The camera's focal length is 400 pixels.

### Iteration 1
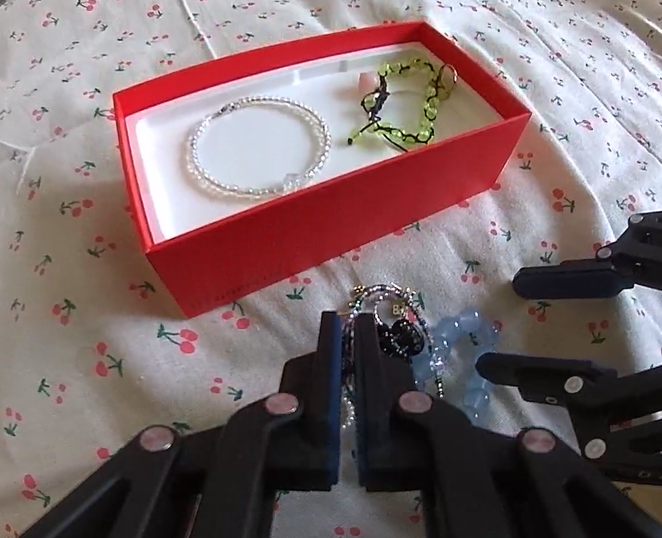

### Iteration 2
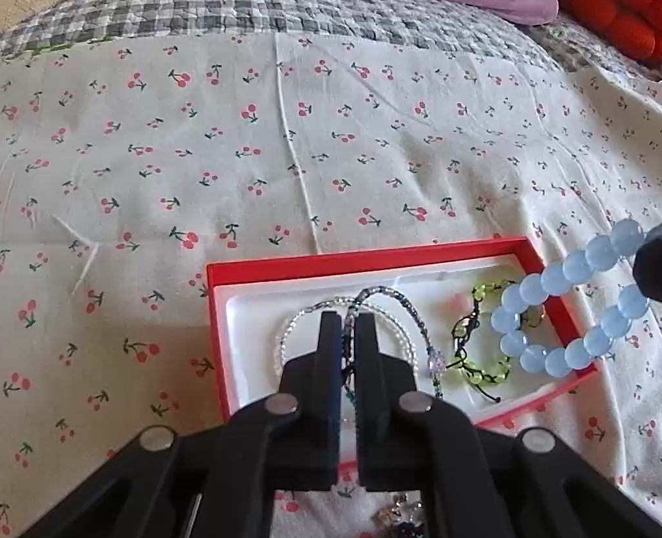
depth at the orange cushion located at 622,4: 553 mm
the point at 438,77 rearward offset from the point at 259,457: 276 mm
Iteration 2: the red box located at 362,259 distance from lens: 186 mm
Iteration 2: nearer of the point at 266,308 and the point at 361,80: The point at 266,308
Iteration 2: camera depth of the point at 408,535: 162 mm
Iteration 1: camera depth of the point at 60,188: 176 mm
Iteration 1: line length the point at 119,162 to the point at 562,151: 260 mm
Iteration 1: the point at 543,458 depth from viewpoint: 61 mm
